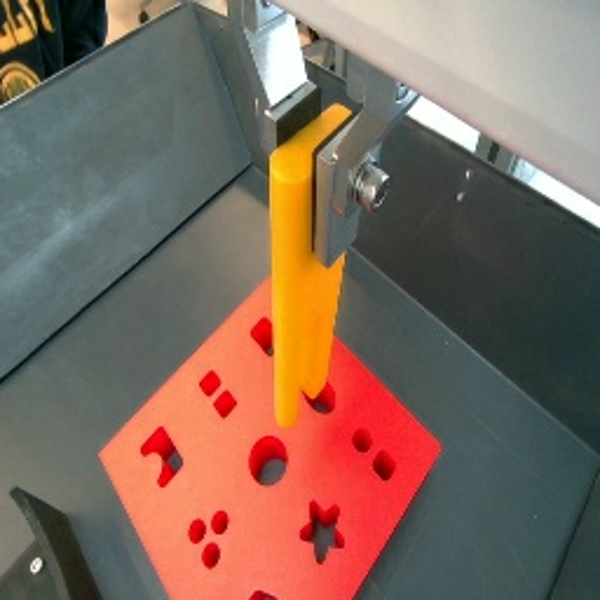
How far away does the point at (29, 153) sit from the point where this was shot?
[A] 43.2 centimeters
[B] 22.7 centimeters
[A]
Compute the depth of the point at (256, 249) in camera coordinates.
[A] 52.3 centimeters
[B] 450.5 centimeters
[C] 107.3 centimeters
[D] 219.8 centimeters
[A]
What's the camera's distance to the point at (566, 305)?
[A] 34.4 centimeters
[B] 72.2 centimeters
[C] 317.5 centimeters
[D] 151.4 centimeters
[A]
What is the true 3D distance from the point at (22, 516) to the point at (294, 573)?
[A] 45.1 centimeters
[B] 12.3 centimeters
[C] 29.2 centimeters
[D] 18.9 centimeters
[C]
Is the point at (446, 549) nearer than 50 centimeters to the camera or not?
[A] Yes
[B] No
[A]
